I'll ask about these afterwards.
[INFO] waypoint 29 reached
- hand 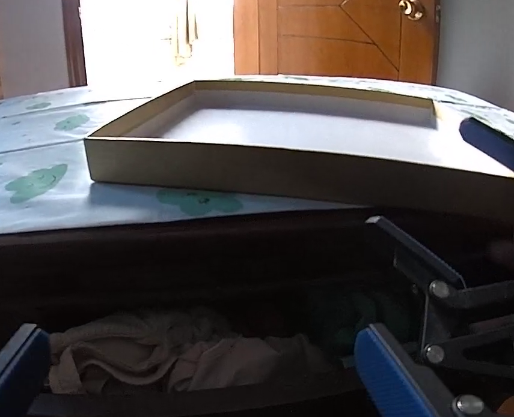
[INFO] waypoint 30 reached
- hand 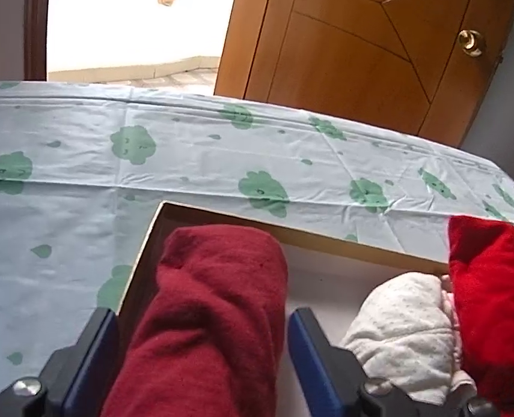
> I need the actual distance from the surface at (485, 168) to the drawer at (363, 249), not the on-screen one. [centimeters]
51.3 centimetres
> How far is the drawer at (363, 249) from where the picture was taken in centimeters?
25.4 centimetres
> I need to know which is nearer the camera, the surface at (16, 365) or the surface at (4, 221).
The surface at (16, 365)
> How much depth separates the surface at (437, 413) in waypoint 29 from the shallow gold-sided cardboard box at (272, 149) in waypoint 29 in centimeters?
13.0 centimetres
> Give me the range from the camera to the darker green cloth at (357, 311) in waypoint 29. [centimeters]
21.4 centimetres
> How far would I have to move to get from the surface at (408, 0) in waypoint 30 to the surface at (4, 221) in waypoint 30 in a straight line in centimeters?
99.4 centimetres
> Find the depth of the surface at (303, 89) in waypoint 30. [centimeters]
113.4 centimetres
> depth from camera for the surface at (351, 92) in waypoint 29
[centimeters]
41.3 centimetres
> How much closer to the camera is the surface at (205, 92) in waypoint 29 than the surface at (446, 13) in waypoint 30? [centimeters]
30.6 centimetres
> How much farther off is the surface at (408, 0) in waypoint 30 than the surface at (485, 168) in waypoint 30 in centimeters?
19.2 centimetres
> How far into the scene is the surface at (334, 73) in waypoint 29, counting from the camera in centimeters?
118.9 centimetres
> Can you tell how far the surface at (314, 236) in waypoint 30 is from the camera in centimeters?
24.6 centimetres
